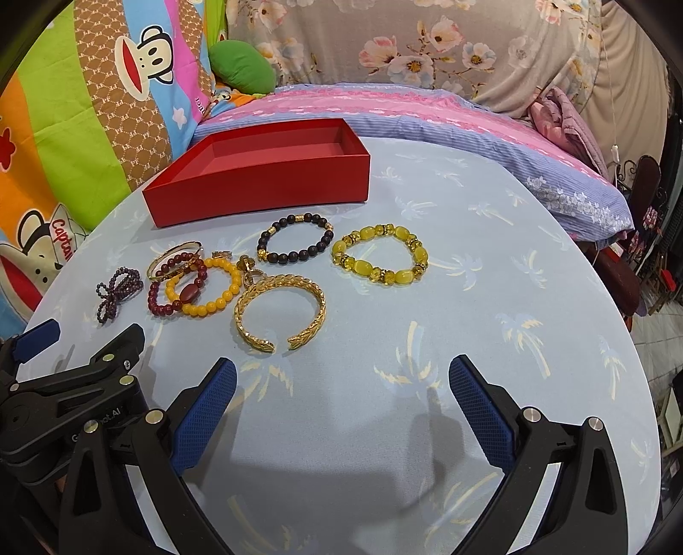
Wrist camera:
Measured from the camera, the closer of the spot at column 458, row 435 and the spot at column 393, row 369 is the spot at column 458, row 435.
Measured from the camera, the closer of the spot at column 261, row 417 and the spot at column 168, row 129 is the spot at column 261, row 417.
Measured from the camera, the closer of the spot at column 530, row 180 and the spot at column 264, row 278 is the spot at column 264, row 278.
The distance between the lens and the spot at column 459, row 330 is 0.156 m.
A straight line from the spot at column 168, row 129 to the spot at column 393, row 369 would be 0.599 m long.
